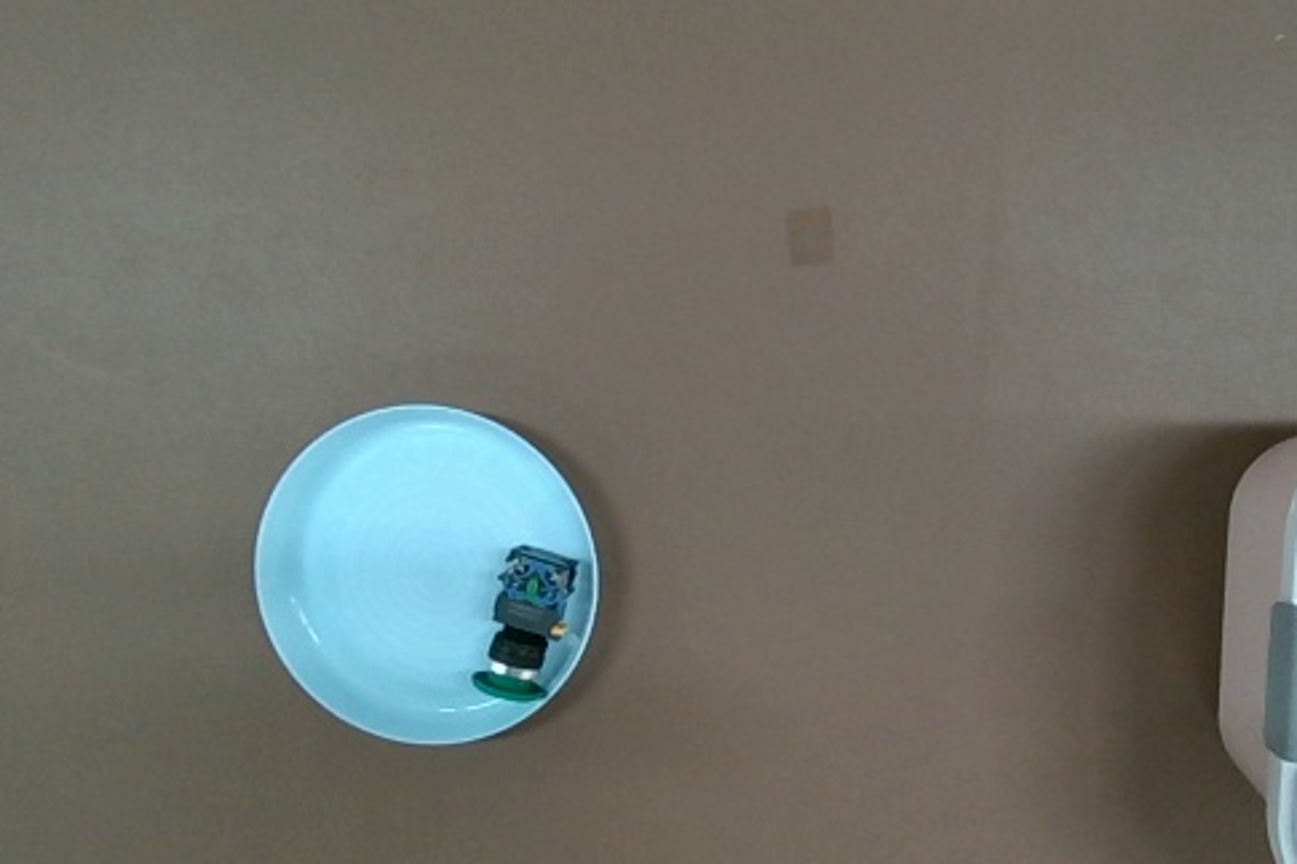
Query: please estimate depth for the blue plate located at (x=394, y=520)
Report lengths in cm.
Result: 56.5 cm
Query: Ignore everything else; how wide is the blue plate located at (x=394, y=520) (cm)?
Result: 18.4 cm
